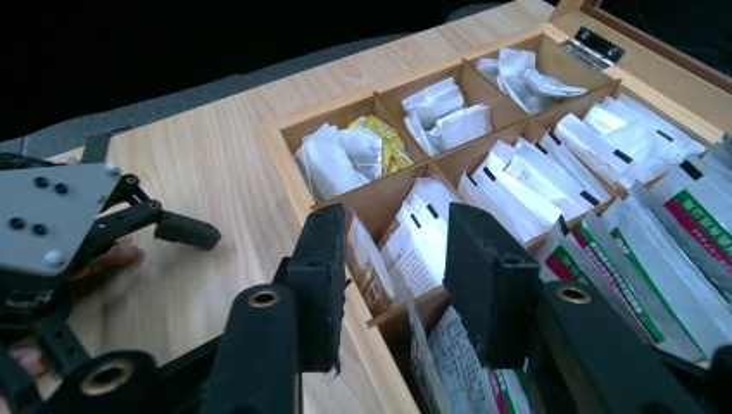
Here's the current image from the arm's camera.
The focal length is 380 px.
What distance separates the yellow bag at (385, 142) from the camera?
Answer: about 23.1 cm
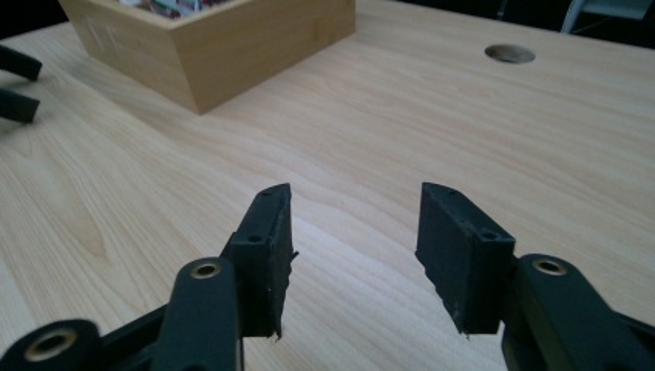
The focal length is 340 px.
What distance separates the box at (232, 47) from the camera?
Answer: about 28.8 cm
